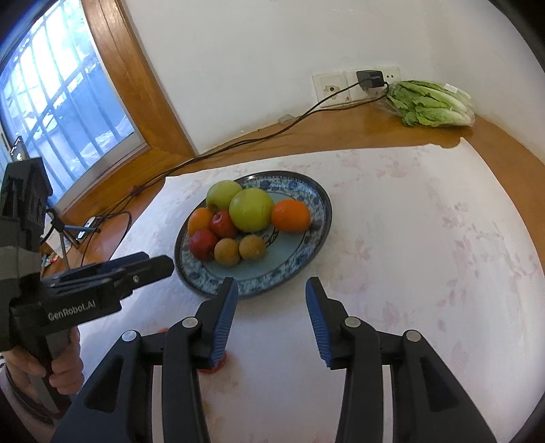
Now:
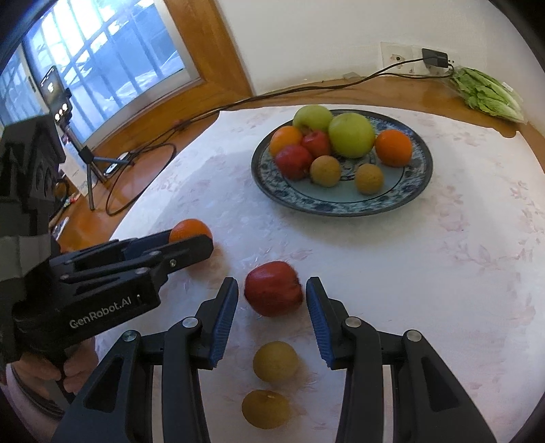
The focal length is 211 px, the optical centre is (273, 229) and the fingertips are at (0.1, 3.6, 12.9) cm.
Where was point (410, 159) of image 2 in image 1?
[310, 223]
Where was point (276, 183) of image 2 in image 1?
[193, 264]
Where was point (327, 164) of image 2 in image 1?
[226, 247]
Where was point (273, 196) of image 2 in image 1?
[185, 281]
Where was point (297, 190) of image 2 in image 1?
[208, 270]
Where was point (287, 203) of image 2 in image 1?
[196, 287]
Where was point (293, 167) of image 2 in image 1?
[201, 252]
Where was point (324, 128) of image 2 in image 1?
[227, 208]
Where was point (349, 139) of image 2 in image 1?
[246, 216]
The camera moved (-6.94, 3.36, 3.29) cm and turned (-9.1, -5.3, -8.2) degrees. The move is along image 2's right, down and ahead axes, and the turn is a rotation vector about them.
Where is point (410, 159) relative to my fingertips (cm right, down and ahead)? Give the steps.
Match in image 1: (310, 223)
Lens distortion: too large to triangulate
Depth by eye ≈ 14.8 cm
Right of the camera ≈ 11.9 cm
Down from the camera ≈ -6.1 cm
Offset = (right, down, depth) − fingertips = (11.9, -6.1, 14.8) − (0.1, 3.6, 12.9) = (11.8, -9.7, 1.9) cm
Is that point where the fingertips would close? no
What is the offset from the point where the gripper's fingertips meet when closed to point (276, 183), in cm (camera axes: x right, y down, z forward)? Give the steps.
Match in image 1: (193, 264)
Lens distortion: too large to triangulate
Depth by eye ≈ 18.7 cm
Right of the camera = (x − centre x) × depth / focal length = (276 − 273) × 18.7 / 211 = 0.3 cm
Down from the camera = (y − centre y) × depth / focal length = (183 − 229) × 18.7 / 211 = -4.1 cm
Offset = (right, down, depth) − fingertips = (0.3, -4.1, 18.7) − (0.1, 3.6, 12.9) = (0.2, -7.7, 5.8) cm
Is that point where the fingertips would close? no
